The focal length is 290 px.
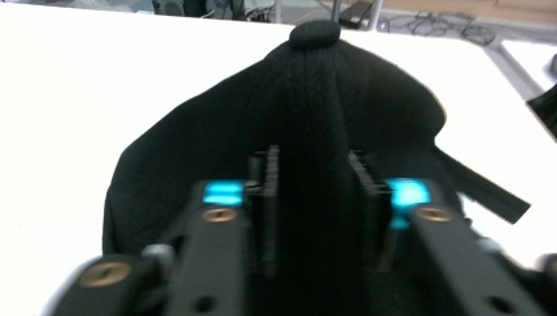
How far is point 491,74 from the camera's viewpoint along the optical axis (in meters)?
0.319

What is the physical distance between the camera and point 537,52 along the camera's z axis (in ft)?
5.758

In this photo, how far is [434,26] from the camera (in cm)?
214.1

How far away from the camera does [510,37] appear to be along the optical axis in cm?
204.2

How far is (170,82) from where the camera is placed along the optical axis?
276mm

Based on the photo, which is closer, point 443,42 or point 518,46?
point 443,42

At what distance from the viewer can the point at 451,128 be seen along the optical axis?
24.7 cm

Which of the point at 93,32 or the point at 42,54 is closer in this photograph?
the point at 42,54

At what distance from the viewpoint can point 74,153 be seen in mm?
209

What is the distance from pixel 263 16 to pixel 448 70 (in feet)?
6.328

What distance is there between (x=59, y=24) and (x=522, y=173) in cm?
51.9

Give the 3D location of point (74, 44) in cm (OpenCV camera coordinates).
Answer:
(-23.4, -13.0, 32.5)

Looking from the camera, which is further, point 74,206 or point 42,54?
point 42,54

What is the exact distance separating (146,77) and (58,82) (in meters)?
0.081

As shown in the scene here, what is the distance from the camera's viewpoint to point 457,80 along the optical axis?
12.09 inches

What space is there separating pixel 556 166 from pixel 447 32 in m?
2.320

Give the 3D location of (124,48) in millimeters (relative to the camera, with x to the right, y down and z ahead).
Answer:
(-175, -124, 323)
